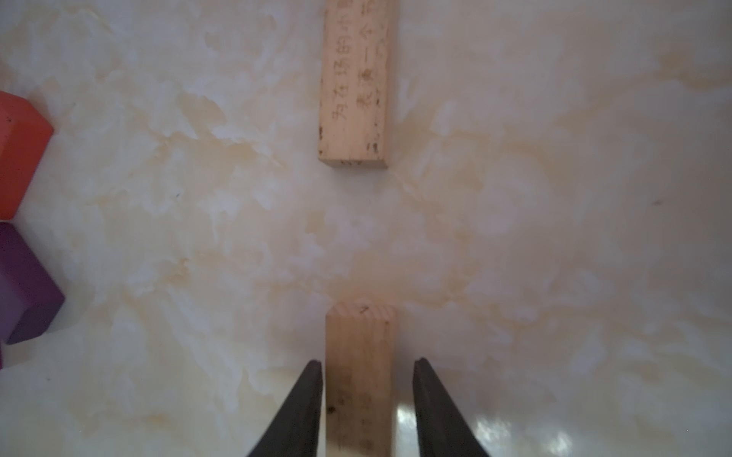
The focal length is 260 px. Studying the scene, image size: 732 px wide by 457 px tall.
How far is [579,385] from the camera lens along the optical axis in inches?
3.50

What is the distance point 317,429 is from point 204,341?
7.3 centimetres

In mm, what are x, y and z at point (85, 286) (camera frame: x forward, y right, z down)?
(141, -153, 30)

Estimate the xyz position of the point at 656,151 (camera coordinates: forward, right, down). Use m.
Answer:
(0.082, 0.095, -0.023)

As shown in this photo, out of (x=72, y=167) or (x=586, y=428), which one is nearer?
(x=586, y=428)

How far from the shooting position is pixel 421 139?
0.10m

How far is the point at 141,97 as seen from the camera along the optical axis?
0.423ft

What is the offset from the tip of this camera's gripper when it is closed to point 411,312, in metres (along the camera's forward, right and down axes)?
(0.006, 0.019, -0.020)

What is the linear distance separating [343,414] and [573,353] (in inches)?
3.29

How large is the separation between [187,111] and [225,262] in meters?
0.07

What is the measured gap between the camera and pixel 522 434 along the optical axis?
0.307ft

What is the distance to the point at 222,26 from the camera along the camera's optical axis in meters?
0.12

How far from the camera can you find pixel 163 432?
0.428ft

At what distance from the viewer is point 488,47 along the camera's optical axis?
3.65 inches

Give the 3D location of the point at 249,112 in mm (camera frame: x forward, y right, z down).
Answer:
(115, -51, -49)

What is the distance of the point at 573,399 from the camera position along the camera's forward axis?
0.09m

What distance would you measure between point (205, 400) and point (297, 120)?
131mm

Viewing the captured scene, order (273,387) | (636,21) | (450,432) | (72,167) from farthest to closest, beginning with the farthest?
(72,167) > (273,387) > (636,21) > (450,432)

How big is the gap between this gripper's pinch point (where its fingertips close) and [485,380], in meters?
0.04

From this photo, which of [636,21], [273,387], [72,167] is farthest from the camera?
[72,167]

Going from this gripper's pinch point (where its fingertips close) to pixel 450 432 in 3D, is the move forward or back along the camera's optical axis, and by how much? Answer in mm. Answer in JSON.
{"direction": "back", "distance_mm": 32}

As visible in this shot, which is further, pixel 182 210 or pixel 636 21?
pixel 182 210

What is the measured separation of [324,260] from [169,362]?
0.320 ft

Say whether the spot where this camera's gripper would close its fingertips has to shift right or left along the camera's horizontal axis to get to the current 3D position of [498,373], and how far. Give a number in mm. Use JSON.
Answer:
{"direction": "right", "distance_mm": 49}

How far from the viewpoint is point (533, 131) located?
0.09m
